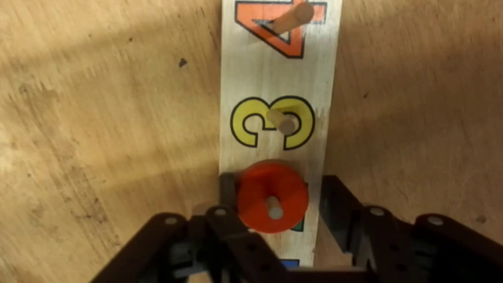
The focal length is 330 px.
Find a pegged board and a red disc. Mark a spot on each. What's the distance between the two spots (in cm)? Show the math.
Pegged board: at (277, 66), depth ≈ 16.1 cm
Red disc: at (270, 179), depth ≈ 16.0 cm
Offset in the image plane ≈ 5.5 cm
Depth offset = 16.1 - 16.0 = 0.1 cm
Straight-line distance = sqrt(offset in the image plane^2 + depth offset^2) = sqrt(5.5^2 + 0.1^2) = 5.5 cm
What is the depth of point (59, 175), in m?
0.18
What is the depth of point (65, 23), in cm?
16.1
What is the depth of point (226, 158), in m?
0.17
